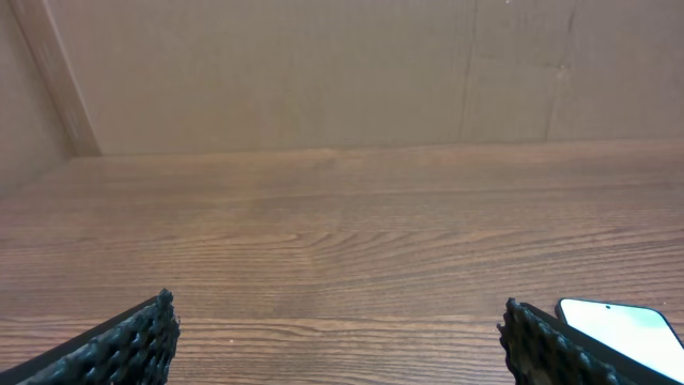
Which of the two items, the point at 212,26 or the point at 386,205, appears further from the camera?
the point at 212,26

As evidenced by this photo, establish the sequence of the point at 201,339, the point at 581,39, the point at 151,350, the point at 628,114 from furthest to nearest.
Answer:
the point at 628,114
the point at 581,39
the point at 201,339
the point at 151,350

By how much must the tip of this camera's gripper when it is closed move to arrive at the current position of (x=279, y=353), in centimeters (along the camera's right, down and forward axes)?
(-4.9, 9.2, 17.7)

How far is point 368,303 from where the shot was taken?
312mm

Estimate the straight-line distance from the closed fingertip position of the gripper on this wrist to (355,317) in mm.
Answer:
217

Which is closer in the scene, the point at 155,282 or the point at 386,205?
the point at 155,282

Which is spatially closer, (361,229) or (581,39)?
(361,229)

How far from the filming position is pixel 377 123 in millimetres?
601

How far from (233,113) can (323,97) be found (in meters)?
0.160

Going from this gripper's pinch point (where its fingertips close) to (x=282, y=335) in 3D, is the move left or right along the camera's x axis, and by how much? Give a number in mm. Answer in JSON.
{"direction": "left", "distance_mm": 49}

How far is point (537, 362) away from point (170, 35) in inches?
25.13

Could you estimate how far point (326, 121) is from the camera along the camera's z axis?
0.603 m

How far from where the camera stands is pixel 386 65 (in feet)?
1.828

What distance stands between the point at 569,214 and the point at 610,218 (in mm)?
43

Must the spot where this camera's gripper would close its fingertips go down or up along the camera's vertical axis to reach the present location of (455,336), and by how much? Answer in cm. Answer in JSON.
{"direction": "down", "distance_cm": 8.1}

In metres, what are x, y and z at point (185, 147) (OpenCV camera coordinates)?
(-0.290, -0.086, 0.636)

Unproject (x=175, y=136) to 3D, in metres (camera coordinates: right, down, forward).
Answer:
(-0.304, -0.104, 0.627)

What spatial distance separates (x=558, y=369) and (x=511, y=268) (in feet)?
0.955

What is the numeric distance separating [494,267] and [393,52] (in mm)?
368

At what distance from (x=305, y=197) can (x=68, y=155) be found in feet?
1.661

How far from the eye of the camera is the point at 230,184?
52.5cm

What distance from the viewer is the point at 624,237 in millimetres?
368

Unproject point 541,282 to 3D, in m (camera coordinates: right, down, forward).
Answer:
(0.184, 0.083, 0.321)

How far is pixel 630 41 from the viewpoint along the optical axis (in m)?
0.526

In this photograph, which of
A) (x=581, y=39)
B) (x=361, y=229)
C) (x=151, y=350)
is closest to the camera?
(x=151, y=350)

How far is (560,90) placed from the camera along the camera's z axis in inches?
22.21

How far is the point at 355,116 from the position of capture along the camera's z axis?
23.50 inches
